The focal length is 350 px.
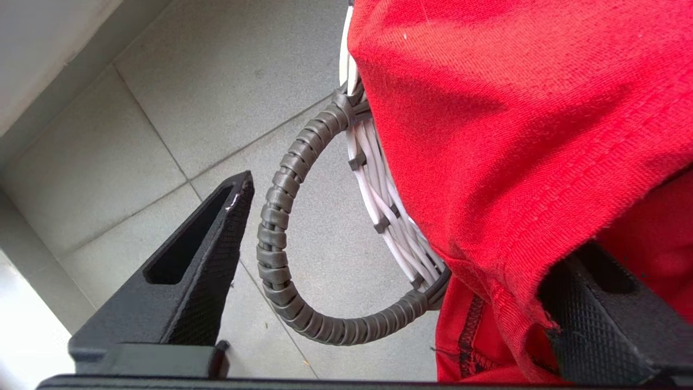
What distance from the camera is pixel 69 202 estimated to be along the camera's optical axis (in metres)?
0.85

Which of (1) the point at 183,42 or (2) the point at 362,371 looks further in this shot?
(2) the point at 362,371

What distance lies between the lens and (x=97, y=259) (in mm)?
909

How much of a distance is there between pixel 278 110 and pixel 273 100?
0.055ft

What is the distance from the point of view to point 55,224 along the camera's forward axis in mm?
905

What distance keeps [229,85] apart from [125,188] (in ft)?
1.22

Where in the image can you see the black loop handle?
[282,238]

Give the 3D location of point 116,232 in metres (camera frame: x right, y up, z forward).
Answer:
(-0.542, -0.086, 0.836)

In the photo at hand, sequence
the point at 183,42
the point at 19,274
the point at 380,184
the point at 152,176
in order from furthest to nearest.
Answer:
the point at 19,274, the point at 152,176, the point at 183,42, the point at 380,184

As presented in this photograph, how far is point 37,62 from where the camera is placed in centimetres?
51.4

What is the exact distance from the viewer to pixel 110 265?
2.961ft

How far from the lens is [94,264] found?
925 mm

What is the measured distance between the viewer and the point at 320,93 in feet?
1.77

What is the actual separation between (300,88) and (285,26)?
8.9 cm

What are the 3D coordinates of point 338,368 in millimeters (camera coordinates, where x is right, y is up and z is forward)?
(-12, -375, 763)

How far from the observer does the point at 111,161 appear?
2.423ft

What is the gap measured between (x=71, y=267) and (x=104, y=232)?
23.5 centimetres

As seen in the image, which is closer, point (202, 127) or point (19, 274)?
point (202, 127)
